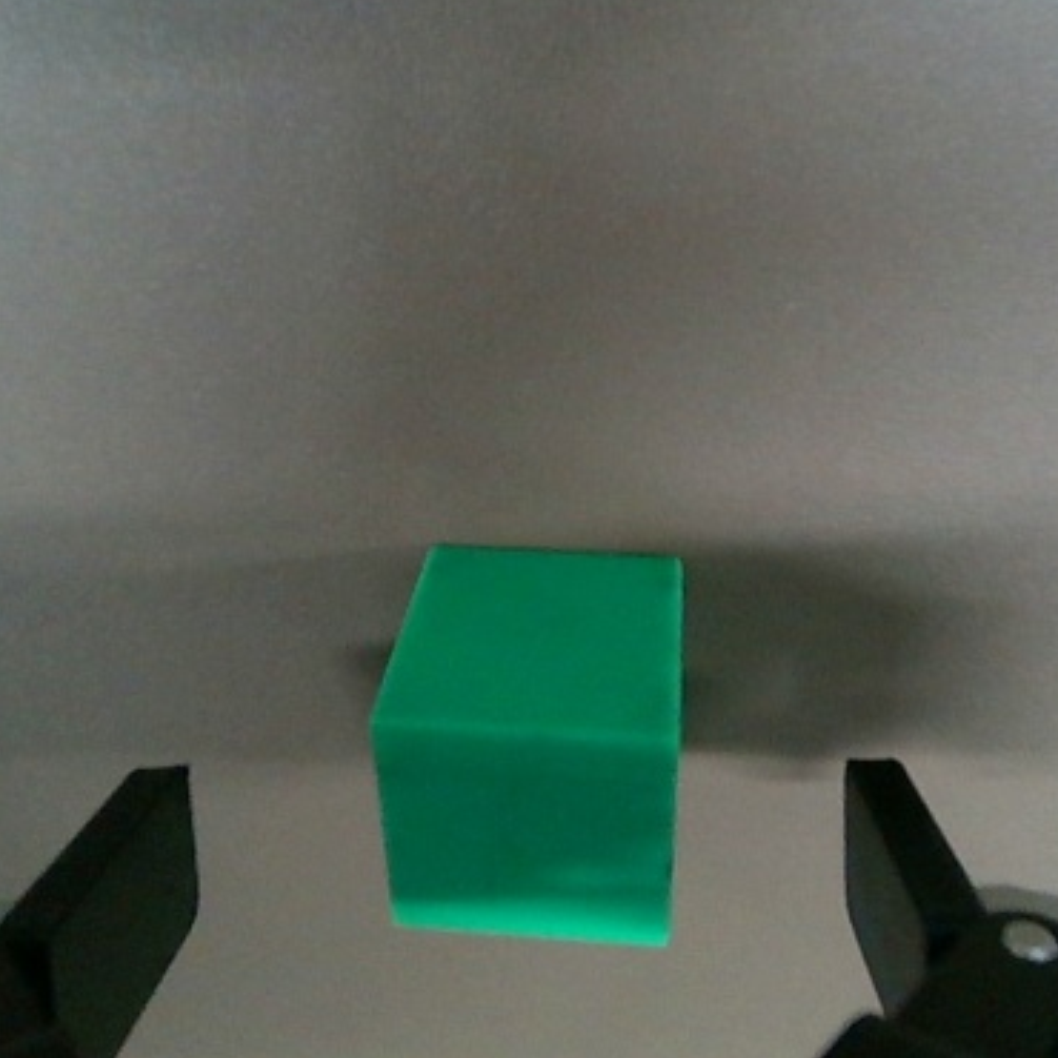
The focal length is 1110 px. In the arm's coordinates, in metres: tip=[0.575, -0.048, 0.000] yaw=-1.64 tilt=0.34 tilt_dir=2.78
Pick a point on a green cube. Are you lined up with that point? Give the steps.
Green cube: pixel (536, 742)
Spot straight below the gripper: (520, 781)
Error right in the image ≈ 0.007 m
Error up in the image ≈ 0.035 m
Image right, in the arm's axes = (cos(yaw), sin(yaw)) = (cos(-1.64), sin(-1.64)) = (-0.069, -0.998)
Image up, in the arm's axes = (-sin(yaw), cos(yaw)) = (0.998, -0.069)
Move = error right × image right + error up × image up = 0.007 × (-0.069, -0.998) + 0.035 × (0.998, -0.069) = (0.034, -0.009) m
Target = tip + move = (0.575, -0.048) + (0.034, -0.009) = (0.609, -0.057) m
Length of the move = √(0.034² + (-0.009)²) = 0.035 m
Lined up (within 0.02 m)? 0.035 ≥ 0.02, so no
